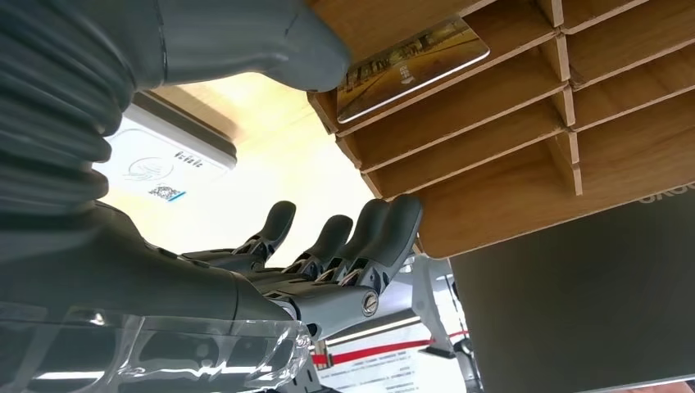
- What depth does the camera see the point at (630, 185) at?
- 18.5 centimetres.
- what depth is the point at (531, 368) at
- 22.8 centimetres.
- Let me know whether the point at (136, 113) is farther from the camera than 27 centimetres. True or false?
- False.
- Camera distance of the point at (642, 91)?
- 15.8 centimetres.
